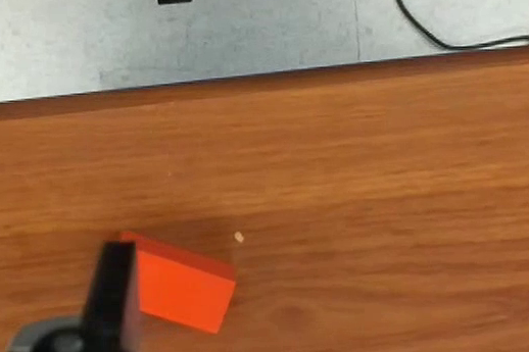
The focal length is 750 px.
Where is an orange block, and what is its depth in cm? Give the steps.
Location: (183, 281)
Endpoints: (158, 316), (181, 248)
Size in the image = √((181 - 158)² + (316 - 248)²) = 72 px
Physical size ≈ 3.4 cm
Distance = focal length · physical size / size in the image = 750 · 3.4 / 72 = 35.4 cm
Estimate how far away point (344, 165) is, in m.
0.39
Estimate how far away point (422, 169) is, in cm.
38.8
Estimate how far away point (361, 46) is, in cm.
109.7
